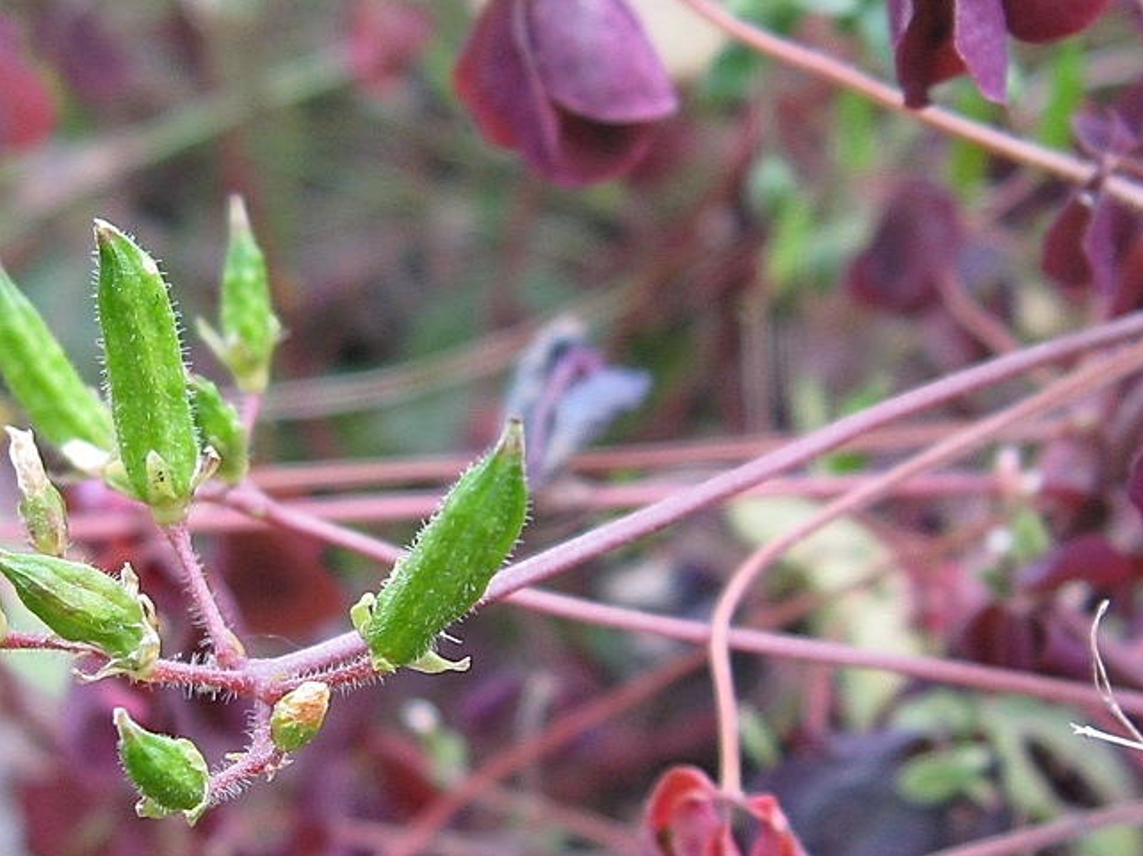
Q1. I'd like the distance from the camera to the green seed pod at (x=145, y=378). Reply in plain English.
A1. From the viewpoint of this photo, the green seed pod at (x=145, y=378) is 0.101 m away.

Q2. Give me a length estimate for the green seed pod at (x=145, y=378). Reply in plain English.
A2. The overall length of the green seed pod at (x=145, y=378) works out to 0.012 m.

